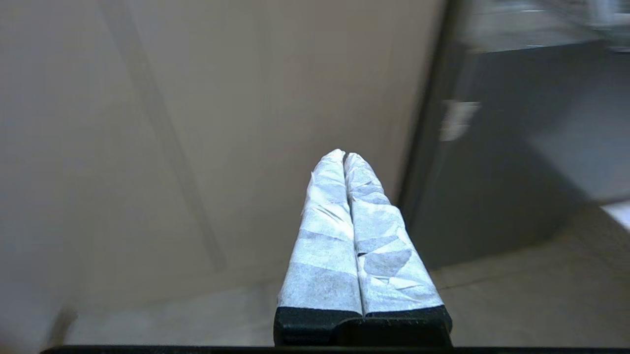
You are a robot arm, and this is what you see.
**Question:** Between the spot at (248, 194) and the spot at (248, 74), which is further from where the shot was taken? Reply in plain English.
**Answer:** The spot at (248, 194) is the more distant one.

**Question:** What's the camera depth reading for the spot at (201, 112)? Reply in plain English.
**Answer:** Around 62.1 centimetres.

**Question:** the depth at the spot at (582, 233)? Reply in plain English.
**Answer:** Estimated at 121.4 centimetres.

